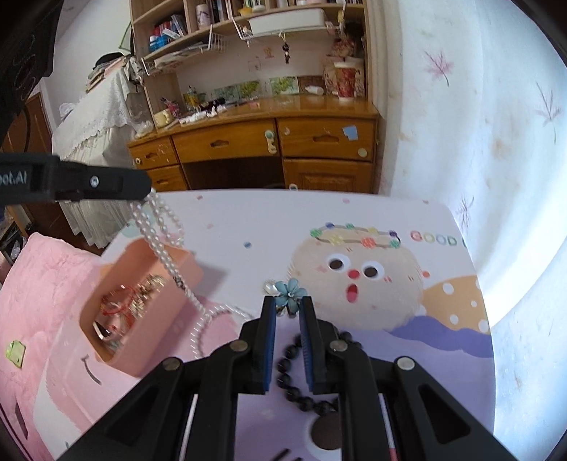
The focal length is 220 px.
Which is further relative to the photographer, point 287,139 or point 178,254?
point 287,139

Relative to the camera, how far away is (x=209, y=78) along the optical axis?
1.08 m

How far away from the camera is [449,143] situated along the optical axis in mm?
293

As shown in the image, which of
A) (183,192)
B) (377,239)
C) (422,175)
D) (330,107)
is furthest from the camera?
(330,107)

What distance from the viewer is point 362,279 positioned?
0.819ft

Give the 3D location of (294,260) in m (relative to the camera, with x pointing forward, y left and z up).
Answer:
(0.285, -0.014, -0.039)

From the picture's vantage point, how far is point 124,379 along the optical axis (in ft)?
0.56

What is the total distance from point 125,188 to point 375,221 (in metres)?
0.32

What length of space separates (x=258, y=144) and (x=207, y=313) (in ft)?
2.25

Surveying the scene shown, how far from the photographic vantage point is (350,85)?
71.5cm

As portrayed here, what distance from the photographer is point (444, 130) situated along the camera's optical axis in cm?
28.7

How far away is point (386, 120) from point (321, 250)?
514mm

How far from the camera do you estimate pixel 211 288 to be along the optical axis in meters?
0.27

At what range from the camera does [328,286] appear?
0.820 ft

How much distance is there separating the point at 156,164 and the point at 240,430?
1.14 metres

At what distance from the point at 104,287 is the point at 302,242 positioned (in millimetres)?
305

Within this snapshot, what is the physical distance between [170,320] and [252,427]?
6.23 inches

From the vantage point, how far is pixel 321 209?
0.36 m

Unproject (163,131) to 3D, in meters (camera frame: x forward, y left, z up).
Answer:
(0.841, 0.550, 0.463)

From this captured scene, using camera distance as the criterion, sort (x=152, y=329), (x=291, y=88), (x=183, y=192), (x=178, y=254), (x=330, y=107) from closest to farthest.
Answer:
(x=152, y=329) → (x=178, y=254) → (x=183, y=192) → (x=330, y=107) → (x=291, y=88)

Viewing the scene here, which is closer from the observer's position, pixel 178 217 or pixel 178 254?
pixel 178 254

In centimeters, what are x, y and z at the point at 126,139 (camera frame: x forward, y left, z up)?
(96.8, 90.2, 54.2)
